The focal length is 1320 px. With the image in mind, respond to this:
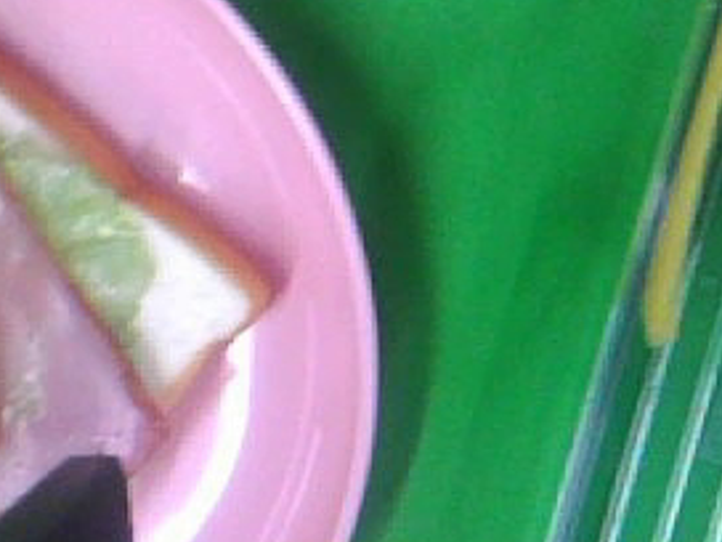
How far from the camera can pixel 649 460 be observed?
30.0 centimetres

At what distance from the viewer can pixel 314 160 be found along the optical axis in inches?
10.51

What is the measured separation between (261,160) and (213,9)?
0.127 ft

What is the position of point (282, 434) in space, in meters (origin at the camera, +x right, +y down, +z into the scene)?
(-0.017, 0.036, 0.300)

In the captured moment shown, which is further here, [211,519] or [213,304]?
[211,519]

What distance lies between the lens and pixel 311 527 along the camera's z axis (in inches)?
11.29

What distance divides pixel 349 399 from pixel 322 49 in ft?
0.257

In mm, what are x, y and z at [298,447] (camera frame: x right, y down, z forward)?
(-13, 39, 296)

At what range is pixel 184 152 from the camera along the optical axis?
297 mm

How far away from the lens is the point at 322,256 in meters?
0.288

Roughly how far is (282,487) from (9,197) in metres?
0.086

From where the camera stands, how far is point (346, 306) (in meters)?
0.282

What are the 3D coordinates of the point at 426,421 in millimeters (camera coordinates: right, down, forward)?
(15, 34, 306)

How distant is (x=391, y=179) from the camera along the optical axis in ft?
0.980

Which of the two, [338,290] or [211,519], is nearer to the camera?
[338,290]

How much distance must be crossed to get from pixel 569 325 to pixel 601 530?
0.047 metres

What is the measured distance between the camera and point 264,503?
0.301 m

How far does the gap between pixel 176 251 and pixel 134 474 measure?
4.7cm

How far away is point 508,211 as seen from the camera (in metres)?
0.297

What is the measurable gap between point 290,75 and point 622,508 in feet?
0.405
